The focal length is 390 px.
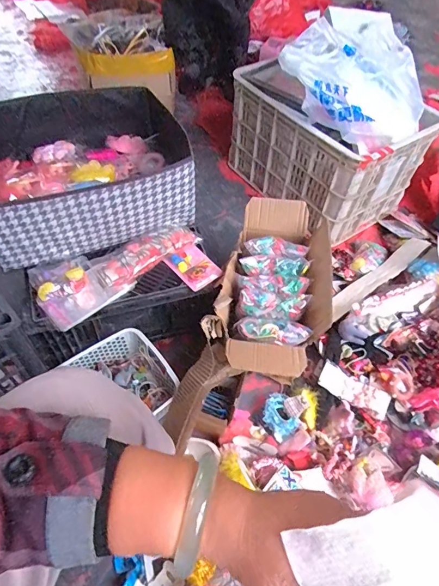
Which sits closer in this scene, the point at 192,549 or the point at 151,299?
the point at 192,549

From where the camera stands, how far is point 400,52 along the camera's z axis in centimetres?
98.3

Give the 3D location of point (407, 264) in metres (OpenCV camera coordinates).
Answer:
(0.486, -0.075, 1.017)

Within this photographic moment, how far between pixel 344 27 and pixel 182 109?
698 mm

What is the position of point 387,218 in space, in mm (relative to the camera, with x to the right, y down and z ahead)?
(526, -234, 1229)

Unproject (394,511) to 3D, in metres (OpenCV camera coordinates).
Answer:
(0.097, 0.120, 0.218)

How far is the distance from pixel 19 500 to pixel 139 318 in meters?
0.581

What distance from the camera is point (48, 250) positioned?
2.522 feet

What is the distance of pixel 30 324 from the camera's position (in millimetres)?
719

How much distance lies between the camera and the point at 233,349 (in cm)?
70.7

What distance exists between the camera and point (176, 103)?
1450 mm

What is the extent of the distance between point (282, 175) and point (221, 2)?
620mm

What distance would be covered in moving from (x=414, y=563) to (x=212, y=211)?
1118 mm

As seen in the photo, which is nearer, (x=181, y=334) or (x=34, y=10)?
(x=181, y=334)

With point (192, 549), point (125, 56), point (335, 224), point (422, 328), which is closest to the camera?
point (192, 549)

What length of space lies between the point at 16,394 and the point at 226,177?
3.596 ft

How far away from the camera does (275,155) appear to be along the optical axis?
3.708 ft

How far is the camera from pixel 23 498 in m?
0.243

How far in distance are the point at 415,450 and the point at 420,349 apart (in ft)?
0.690

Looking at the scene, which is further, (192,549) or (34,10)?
(34,10)

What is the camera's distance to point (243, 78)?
1.077m

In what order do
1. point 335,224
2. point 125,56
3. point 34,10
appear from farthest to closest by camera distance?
1. point 34,10
2. point 125,56
3. point 335,224

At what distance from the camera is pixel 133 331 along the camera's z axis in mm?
834
